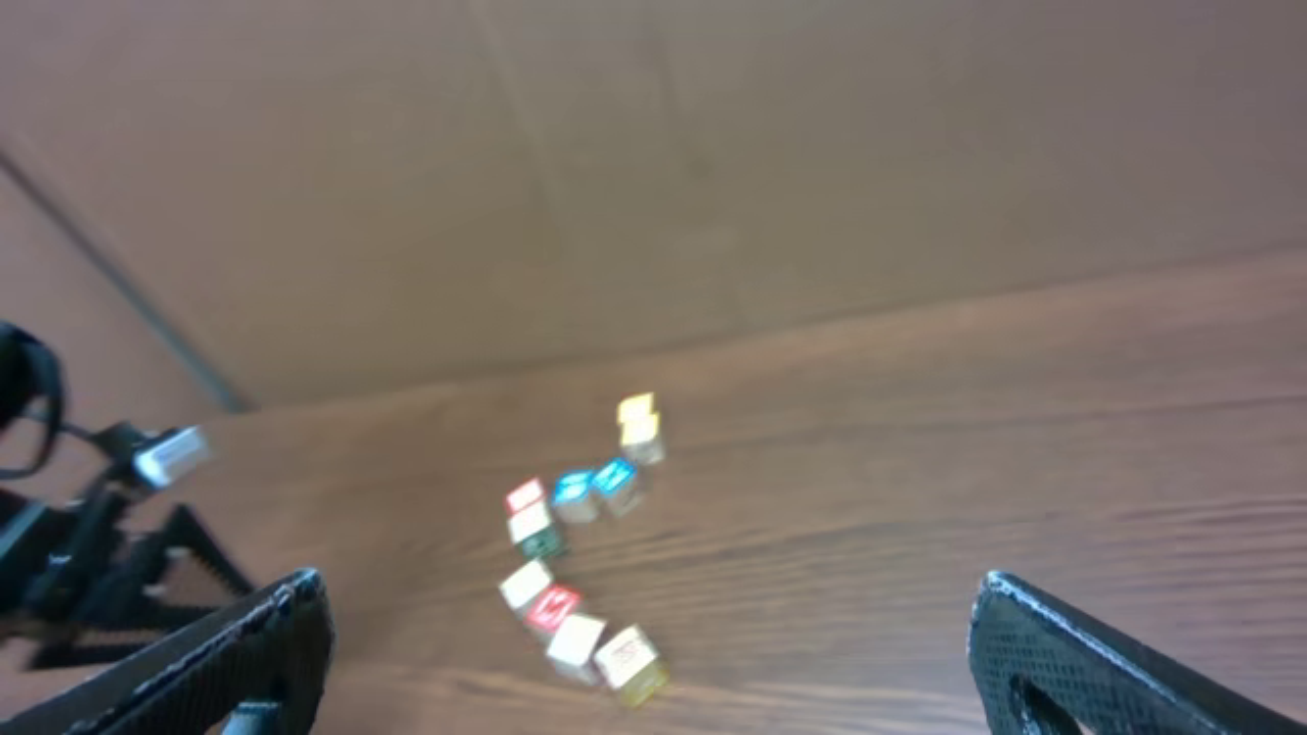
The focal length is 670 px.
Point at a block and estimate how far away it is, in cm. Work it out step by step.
Pixel: (634, 672)
Opposite edges: (611, 641), (652, 692)
Size in pixels = √((652 - 611)² + (692 - 641)²) = 65 px
True size ≈ 4.0 cm
Depth = focal length · true size / size in pixels = 670 · 4.0 / 65 = 41.2 cm
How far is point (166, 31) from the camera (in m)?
0.636
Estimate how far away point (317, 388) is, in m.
0.955
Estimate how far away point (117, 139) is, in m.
0.741
